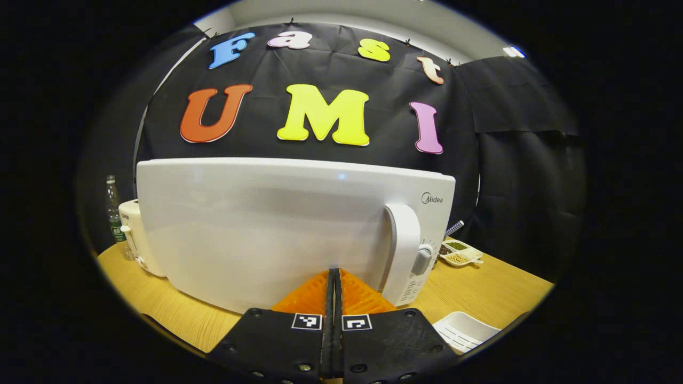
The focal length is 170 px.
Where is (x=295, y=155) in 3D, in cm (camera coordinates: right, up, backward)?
(-14.0, 14.3, -53.5)

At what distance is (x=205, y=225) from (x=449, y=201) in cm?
24.2

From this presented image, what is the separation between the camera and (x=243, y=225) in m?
0.123

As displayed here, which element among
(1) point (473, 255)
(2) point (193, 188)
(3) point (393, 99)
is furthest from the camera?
(3) point (393, 99)

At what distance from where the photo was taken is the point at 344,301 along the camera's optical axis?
0.090 metres

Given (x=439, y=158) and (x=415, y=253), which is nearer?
(x=415, y=253)

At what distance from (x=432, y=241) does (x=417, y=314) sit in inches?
4.56

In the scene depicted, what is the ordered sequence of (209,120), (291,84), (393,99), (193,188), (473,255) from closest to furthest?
(193,188) < (473,255) < (209,120) < (291,84) < (393,99)

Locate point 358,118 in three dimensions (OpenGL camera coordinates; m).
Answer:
(0.075, 0.317, -0.570)

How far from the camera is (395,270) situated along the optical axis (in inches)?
4.85

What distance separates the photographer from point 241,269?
129 millimetres

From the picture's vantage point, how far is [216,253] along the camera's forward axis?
12.2 centimetres

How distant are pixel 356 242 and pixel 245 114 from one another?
60.7cm

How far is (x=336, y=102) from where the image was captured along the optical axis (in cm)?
55.2

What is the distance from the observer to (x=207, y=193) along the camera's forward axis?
112 millimetres

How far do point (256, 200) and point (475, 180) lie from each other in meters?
1.007

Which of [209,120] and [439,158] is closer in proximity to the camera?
[209,120]

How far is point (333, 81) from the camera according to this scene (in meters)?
0.544

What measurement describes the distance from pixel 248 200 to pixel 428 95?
0.910m

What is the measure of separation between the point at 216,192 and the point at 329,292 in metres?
0.124

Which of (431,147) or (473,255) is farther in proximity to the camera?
(431,147)

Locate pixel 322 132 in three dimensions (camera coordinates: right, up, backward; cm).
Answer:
(-5.5, 24.1, -54.8)

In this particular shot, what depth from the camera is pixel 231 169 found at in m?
0.113
